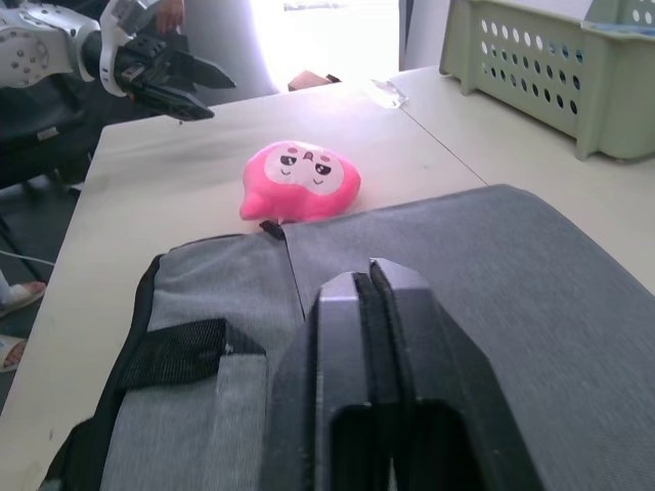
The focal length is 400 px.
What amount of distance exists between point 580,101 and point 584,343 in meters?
0.28

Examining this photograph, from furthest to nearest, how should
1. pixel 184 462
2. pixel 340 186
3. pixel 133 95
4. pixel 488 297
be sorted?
pixel 133 95 > pixel 340 186 > pixel 488 297 > pixel 184 462

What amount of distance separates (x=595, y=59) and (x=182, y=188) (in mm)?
407

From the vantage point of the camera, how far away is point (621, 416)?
0.18m

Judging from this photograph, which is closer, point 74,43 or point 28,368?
point 28,368

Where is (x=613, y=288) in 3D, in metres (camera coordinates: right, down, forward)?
(0.171, 0.028, 0.240)

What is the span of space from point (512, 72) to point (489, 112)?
0.166 ft

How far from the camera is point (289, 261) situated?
27.0 centimetres

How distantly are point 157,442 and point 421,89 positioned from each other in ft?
1.79

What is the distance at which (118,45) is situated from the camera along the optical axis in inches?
15.84

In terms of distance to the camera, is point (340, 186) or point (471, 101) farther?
point (471, 101)

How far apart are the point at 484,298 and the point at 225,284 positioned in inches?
6.20

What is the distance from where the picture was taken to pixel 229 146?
1.546 ft

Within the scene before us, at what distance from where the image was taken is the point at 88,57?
41.1cm

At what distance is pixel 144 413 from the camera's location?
189 mm

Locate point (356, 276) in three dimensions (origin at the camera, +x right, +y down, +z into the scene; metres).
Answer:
(0.006, 0.007, 0.088)

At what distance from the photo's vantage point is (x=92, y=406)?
236 mm

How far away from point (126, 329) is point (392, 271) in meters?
0.25

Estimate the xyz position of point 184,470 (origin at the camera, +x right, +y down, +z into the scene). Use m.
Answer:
(-0.060, 0.095, 0.167)

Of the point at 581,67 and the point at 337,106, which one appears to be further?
the point at 337,106

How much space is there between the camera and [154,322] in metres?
0.23

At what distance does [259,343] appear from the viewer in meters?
0.22

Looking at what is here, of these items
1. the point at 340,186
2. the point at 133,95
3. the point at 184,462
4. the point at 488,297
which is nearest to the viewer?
the point at 184,462
